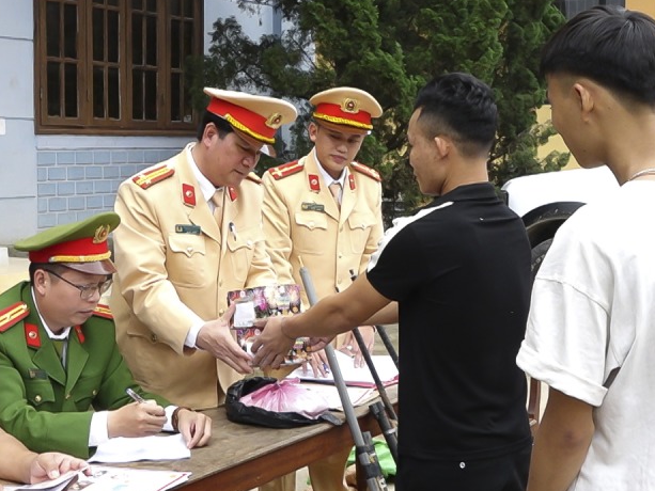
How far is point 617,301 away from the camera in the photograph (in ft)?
5.18

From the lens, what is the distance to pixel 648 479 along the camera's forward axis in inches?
64.5

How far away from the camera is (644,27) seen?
1676 millimetres

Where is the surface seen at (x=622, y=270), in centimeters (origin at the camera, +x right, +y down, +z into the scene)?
(44, 4, 157)

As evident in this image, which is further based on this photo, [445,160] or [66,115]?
[66,115]

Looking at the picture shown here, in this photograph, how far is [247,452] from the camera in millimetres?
2826

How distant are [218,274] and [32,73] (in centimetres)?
470

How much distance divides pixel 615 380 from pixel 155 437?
1.62 metres

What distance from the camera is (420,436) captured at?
2.51 metres

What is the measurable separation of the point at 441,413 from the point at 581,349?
0.93 metres

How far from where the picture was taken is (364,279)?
8.37 feet

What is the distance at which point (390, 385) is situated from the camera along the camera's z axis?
3.48 m

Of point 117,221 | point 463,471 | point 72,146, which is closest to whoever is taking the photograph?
point 463,471

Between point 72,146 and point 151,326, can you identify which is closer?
point 151,326

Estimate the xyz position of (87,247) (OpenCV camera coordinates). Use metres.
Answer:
(-0.66, 0.00, 2.86)

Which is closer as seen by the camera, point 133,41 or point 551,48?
point 551,48

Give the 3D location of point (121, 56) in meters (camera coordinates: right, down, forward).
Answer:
(-1.67, -1.54, 8.43)

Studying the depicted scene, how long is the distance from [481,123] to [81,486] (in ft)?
4.26

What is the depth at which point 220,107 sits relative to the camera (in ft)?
11.2

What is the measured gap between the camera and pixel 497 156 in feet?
29.6

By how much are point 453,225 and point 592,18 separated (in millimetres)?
836

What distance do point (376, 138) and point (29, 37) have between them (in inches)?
105

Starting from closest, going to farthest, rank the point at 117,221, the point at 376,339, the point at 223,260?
1. the point at 117,221
2. the point at 223,260
3. the point at 376,339
